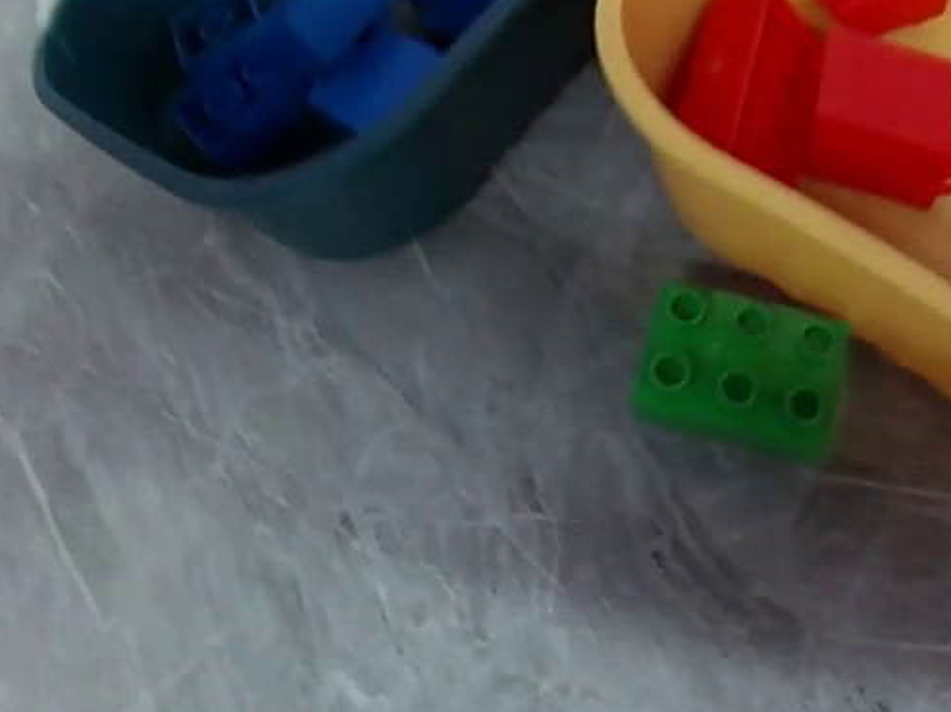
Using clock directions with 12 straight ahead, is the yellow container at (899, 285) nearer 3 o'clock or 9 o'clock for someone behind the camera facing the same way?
3 o'clock
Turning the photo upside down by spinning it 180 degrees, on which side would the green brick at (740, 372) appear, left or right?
left
